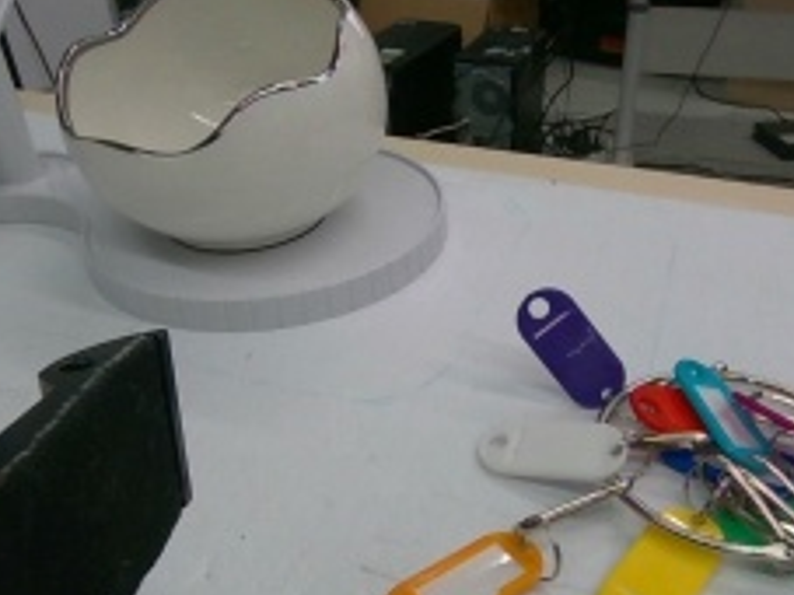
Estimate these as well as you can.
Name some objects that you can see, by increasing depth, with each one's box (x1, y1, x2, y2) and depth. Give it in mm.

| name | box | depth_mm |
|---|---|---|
| hanging keychain | [626, 378, 710, 472] | 246 |
| hanging keychain | [518, 287, 626, 410] | 257 |

